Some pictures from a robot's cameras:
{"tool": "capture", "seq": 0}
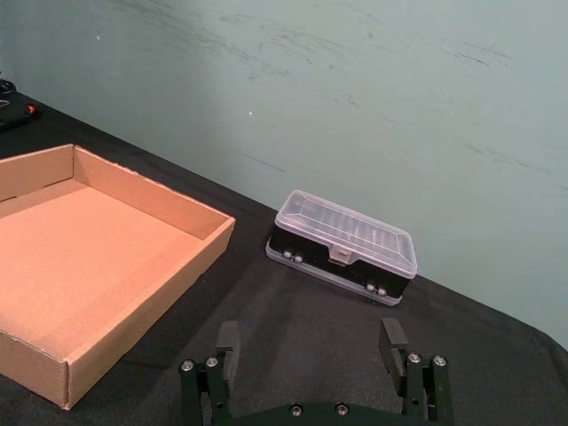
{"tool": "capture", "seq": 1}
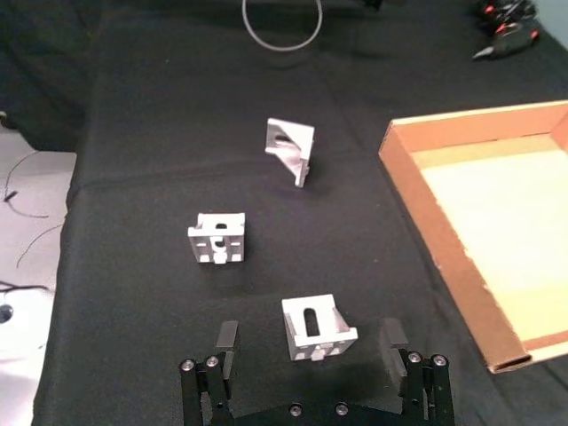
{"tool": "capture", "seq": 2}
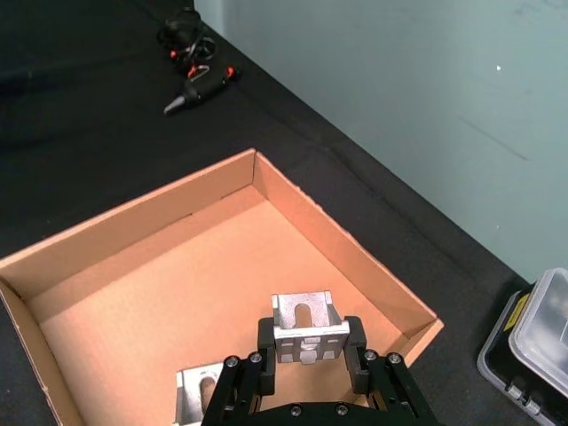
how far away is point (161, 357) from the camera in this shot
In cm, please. 22.4
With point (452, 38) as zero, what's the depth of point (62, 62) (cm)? -11.5
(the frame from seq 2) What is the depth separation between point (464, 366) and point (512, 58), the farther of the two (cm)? 22.1
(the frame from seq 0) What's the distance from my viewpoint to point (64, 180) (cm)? 38.0
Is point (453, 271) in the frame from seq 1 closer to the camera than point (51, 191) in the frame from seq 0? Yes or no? yes
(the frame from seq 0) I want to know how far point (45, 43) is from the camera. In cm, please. 84.2
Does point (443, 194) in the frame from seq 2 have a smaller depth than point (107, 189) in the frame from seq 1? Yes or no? no
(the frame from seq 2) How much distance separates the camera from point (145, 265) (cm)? 26.2
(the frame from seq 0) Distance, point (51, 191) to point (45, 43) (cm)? 71.1
